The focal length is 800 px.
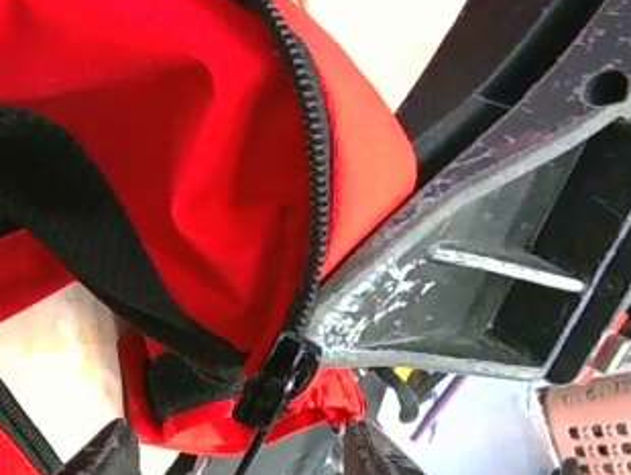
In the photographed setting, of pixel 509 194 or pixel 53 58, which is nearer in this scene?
pixel 53 58

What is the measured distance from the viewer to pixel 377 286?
0.14 metres

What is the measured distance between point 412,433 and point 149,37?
382 millimetres

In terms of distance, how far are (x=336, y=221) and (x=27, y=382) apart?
0.14 meters

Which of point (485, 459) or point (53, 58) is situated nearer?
point (53, 58)

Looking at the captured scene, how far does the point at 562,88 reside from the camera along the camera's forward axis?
0.17 metres

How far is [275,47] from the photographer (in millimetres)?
129

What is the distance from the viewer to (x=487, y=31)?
18.1cm

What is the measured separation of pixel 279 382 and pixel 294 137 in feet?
0.13

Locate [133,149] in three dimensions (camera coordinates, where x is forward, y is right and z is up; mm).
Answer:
(143, -33, 16)

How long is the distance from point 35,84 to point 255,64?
0.04m

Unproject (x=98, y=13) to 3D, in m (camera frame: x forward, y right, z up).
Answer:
(0.134, -0.036, 0.037)

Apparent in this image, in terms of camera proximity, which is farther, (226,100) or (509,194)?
(509,194)

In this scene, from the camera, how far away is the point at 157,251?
148 mm

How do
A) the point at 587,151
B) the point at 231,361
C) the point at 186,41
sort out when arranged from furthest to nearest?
the point at 587,151
the point at 231,361
the point at 186,41

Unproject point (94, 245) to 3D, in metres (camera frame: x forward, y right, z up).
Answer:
(0.165, -0.047, -0.002)

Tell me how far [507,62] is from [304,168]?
0.06 metres

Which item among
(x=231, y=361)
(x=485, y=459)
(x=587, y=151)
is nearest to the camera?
(x=231, y=361)

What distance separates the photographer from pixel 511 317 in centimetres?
18.9

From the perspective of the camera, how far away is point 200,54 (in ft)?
0.42

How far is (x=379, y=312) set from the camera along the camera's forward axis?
0.496 feet

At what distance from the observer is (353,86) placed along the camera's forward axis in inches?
5.44
